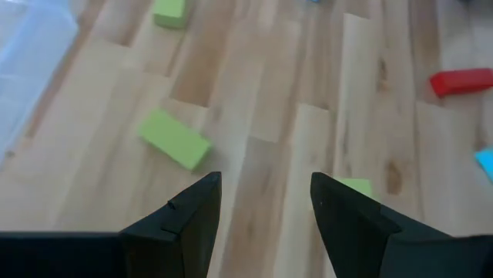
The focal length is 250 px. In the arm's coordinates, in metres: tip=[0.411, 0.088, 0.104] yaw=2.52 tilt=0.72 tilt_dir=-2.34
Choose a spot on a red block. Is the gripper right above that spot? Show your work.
Red block: at (454, 82)
Spot straight below the gripper: (242, 210)
Gap right in the image ~ 0.237 m
Gap up in the image ~ 0.140 m
Image right, in the arm's axes = (cos(yaw), sin(yaw)) = (cos(2.52), sin(2.52)) = (-0.813, 0.582)
Image up, in the arm's axes = (-sin(yaw), cos(yaw)) = (-0.582, -0.813)
Move = gap right * image right + gap up * image up = 0.237 * (-0.813, 0.582) + 0.140 * (-0.582, -0.813) = (-0.274, 0.024) m
New position = tip + move = (0.411, 0.088) + (-0.274, 0.024) = (0.137, 0.112) m
Distance to move = sqrt((-0.274)**2 + 0.024**2) = 0.275 m
Lined up (within 0.02 m)? 0.275 >= 0.02, so no
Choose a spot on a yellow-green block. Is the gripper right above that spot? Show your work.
Yellow-green block: at (163, 131)
Spot straight below the gripper: (242, 210)
Gap right in the image ~ -0.071 m
Gap up in the image ~ 0.061 m
Image right, in the arm's axes = (cos(yaw), sin(yaw)) = (cos(2.52), sin(2.52)) = (-0.813, 0.582)
Image up, in the arm's axes = (-sin(yaw), cos(yaw)) = (-0.582, -0.813)
Move = gap right * image right + gap up * image up = -0.071 * (-0.813, 0.582) + 0.061 * (-0.582, -0.813) = (0.022, -0.091) m
New position = tip + move = (0.411, 0.088) + (0.022, -0.091) = (0.433, -0.003) m
Distance to move = sqrt(0.022**2 + (-0.091)**2) = 0.094 m
Lined up (within 0.02 m)? 0.094 >= 0.02, so no
